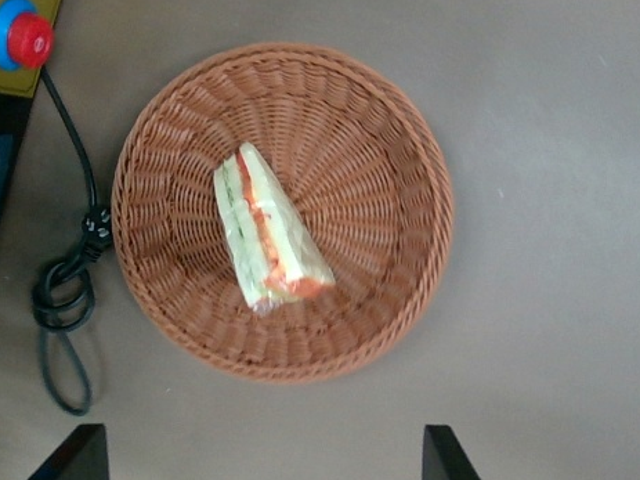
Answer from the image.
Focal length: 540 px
Q1. In the camera's view, which way would the red button seen at 17,38 need to slide to line up with the sandwich: right or left?
A1. right

Q2. Sweeping the red button seen at 17,38 closer to the sandwich: fingers go on which side of the red button seen at 17,38, left or right, in the camera view?
A2. left

